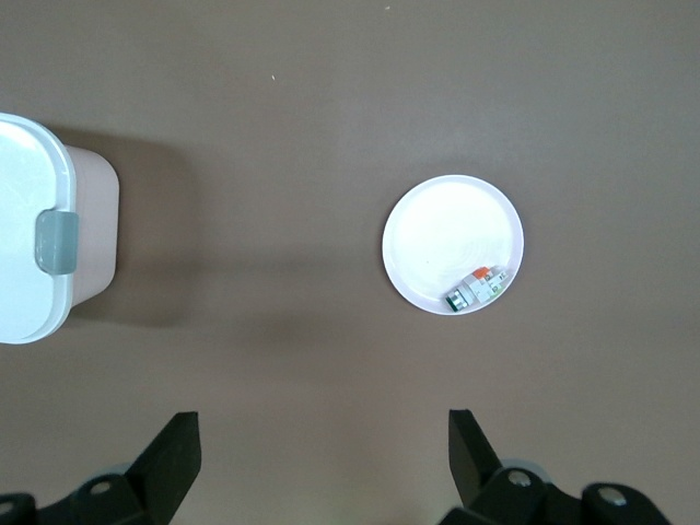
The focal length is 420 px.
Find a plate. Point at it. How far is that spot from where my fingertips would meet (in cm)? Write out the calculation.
Where the fingertips would meet: pixel (324, 418), depth ≈ 16.4 cm
Plate: pixel (453, 226), depth ≈ 57.2 cm
Forward = object depth − fingertip depth = 57.2 − 16.4 = 40.8 cm
Right of the fingertips ≈ 14.7 cm
Down from the fingertips ≈ -11.0 cm
Total distance = √(forward² + right² + down²) = √(40.8² + 14.7² + (-11.0)²) = 44.7 cm
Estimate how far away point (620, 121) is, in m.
0.546
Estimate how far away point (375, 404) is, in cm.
61.8
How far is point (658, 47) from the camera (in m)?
0.530
